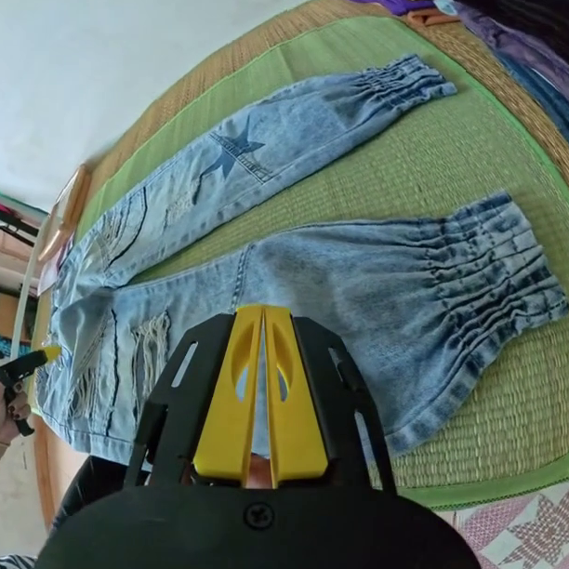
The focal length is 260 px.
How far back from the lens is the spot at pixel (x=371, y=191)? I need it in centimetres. 27.0 centimetres
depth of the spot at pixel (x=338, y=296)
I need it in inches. 9.7 inches
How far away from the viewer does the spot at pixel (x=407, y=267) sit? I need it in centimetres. 22.1 centimetres
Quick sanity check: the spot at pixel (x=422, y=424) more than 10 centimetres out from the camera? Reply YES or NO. YES
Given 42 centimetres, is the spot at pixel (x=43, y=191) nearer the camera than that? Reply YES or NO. NO
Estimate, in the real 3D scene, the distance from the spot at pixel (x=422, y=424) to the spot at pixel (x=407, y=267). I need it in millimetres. 131 millimetres
